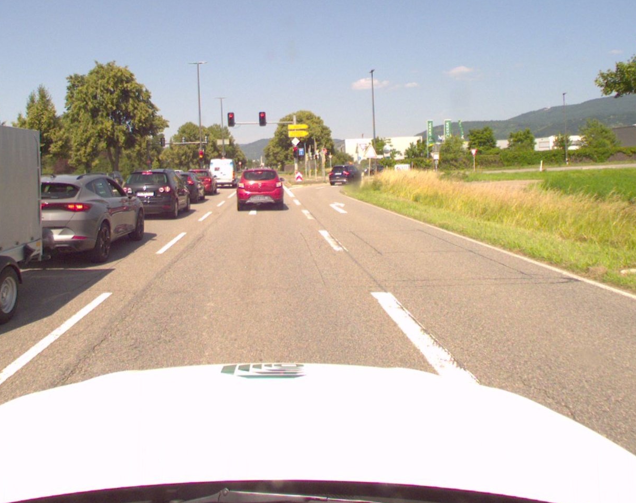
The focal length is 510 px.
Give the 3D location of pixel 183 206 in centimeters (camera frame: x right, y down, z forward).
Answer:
(-466, -149, 1682)

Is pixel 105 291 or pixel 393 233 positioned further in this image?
pixel 393 233

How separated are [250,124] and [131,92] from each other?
24.5 metres

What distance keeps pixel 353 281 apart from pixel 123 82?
65.1 m

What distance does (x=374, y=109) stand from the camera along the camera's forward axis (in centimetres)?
5914

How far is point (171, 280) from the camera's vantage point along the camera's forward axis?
7.08 metres

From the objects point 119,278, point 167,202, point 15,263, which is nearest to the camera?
point 15,263

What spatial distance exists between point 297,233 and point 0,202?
24.7 feet

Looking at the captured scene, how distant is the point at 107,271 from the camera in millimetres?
7611

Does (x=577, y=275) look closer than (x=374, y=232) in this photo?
Yes

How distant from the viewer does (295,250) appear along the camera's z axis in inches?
378

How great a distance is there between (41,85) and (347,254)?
150ft

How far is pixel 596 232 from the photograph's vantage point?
11.3 meters

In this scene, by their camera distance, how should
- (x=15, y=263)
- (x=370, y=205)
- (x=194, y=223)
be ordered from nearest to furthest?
1. (x=15, y=263)
2. (x=194, y=223)
3. (x=370, y=205)

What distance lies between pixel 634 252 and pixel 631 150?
3001 inches

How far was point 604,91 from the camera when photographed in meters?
15.9

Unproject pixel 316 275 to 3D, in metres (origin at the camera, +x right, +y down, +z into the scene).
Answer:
(-0.08, 0.31, 7.44)

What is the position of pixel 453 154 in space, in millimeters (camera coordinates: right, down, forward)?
(20096, -14953, 79753)

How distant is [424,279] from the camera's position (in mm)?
7241

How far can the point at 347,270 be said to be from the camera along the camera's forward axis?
25.1ft

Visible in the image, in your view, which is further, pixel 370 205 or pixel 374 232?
pixel 370 205

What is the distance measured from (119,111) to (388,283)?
71004mm

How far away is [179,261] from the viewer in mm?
8446
